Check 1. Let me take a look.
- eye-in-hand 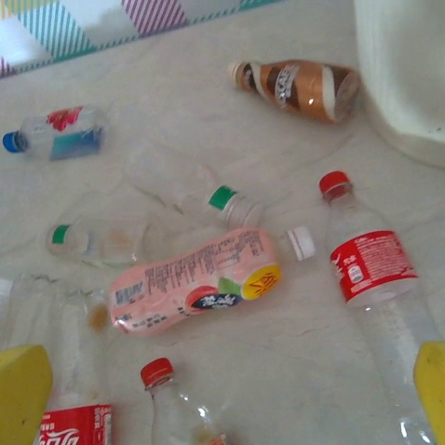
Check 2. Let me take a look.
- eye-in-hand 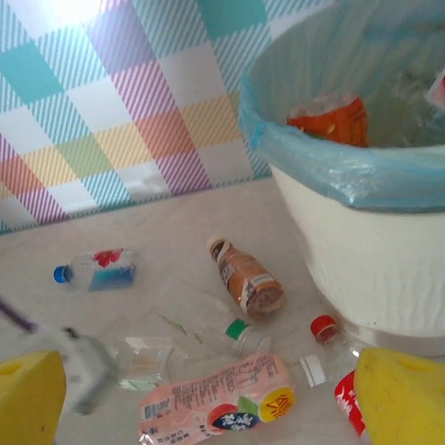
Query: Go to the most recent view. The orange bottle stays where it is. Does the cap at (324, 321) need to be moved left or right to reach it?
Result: left
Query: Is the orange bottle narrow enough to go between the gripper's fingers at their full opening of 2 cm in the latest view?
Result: No.
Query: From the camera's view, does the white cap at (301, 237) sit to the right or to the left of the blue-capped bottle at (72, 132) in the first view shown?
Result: right
